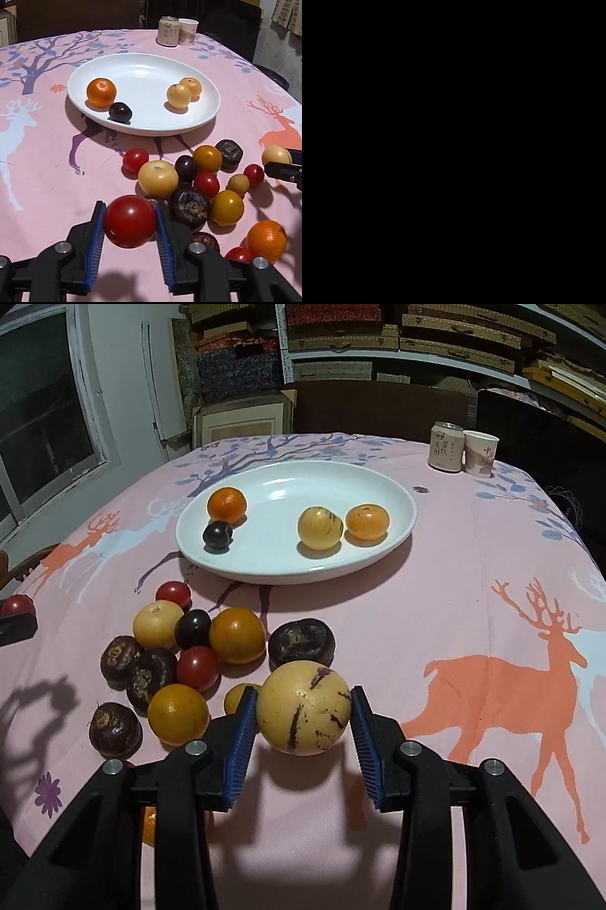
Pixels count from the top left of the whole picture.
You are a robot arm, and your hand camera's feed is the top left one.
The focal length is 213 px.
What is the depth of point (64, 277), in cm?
6.4
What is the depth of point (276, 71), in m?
1.353
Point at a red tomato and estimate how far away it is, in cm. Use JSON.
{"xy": [131, 222], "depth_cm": 10.1}
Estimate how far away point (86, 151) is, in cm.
27.2
